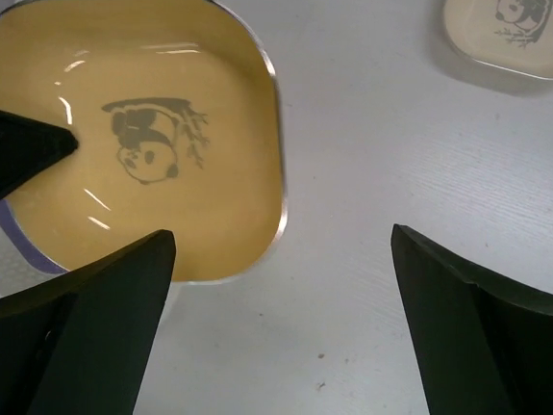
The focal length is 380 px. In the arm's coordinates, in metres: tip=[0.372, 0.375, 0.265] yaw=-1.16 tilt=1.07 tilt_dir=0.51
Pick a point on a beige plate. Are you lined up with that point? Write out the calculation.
Beige plate: at (158, 78)
Where the gripper would land if lowered vertically: (334, 249)
Gap right in the image ≈ -0.071 m
Gap up in the image ≈ 0.083 m
Image right, in the arm's axes = (cos(yaw), sin(yaw)) = (cos(-1.16), sin(-1.16)) = (0.399, -0.917)
Image up, in the arm's axes = (-sin(yaw), cos(yaw)) = (0.917, 0.399)
Move = gap right × image right + gap up × image up = -0.071 × (0.399, -0.917) + 0.083 × (0.917, 0.399) = (0.048, 0.098) m
New position = tip + move = (0.372, 0.375) + (0.048, 0.098) = (0.420, 0.473) m
Distance to move = √(0.048² + 0.098²) = 0.109 m
Lined up (within 0.02 m)? 0.109 ≥ 0.02, so no
